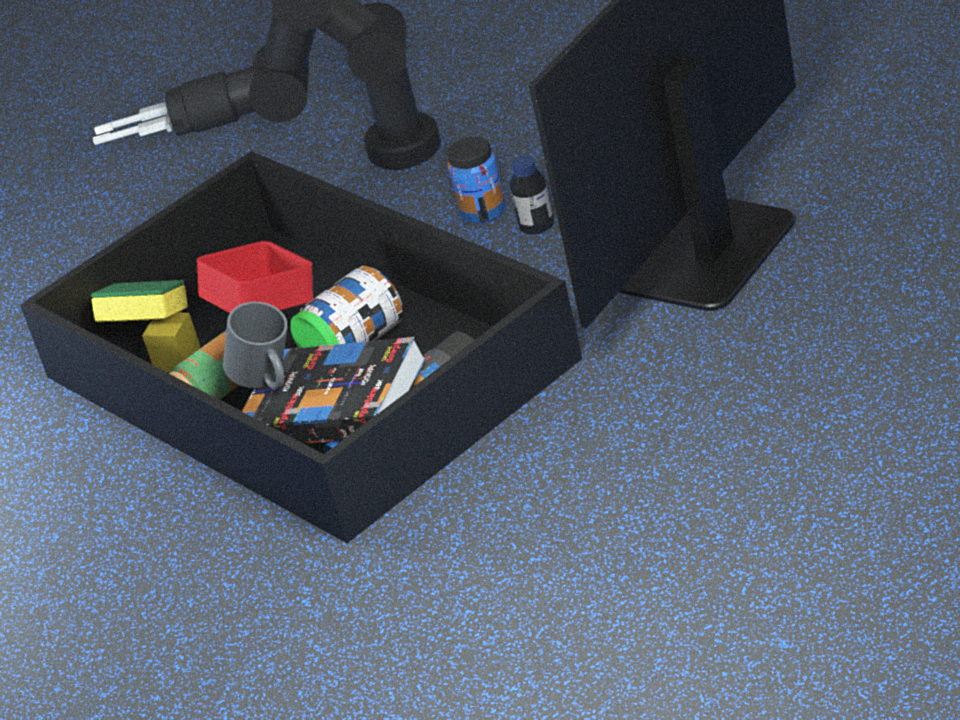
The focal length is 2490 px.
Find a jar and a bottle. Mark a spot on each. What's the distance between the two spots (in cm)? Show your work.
Jar: at (475, 180), depth ≈ 329.3 cm
Bottle: at (530, 197), depth ≈ 326.0 cm
Gap in the image plane ≈ 7.6 cm
Depth gap = 329.3 − 326.0 = 3.3 cm
Total distance = √(gap in the image plane² + depth gap²) = √(7.6² + 3.3²) = 8.3 cm
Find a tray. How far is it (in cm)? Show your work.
Pixel: (255, 277)
Opposite edges: (198, 280), (311, 273)
Apparent size = √((311 − 198)² + (280 − 273)²) = 113 px
True size ≈ 14.5 cm
Distance from the camera = focal length × true size / apparent size = 2490 × 14.5 / 113 = 319.5 cm
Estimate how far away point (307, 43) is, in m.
3.42
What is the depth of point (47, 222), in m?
3.57
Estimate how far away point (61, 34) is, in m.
4.03
